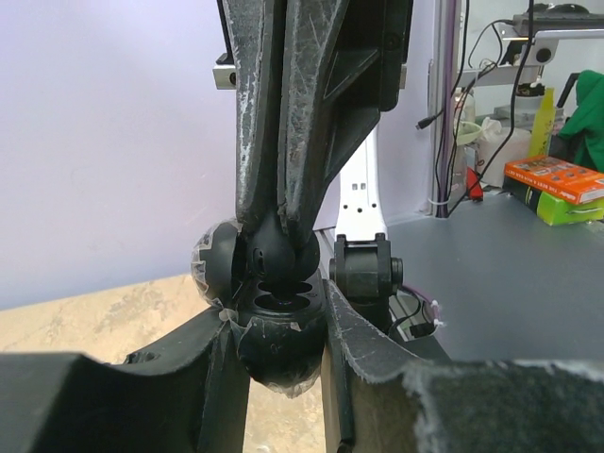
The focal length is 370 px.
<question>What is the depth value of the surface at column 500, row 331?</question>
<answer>0.489 metres.</answer>
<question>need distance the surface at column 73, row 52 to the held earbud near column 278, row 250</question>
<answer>0.633 metres.</answer>
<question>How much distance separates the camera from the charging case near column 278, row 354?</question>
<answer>0.091 metres.</answer>
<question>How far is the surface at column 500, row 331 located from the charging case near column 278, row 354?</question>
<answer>0.490 metres.</answer>
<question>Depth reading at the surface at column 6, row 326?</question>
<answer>0.629 metres.</answer>
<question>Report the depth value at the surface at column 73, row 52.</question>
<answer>0.548 metres.</answer>
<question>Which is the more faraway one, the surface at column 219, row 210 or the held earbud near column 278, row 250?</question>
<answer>The surface at column 219, row 210.</answer>
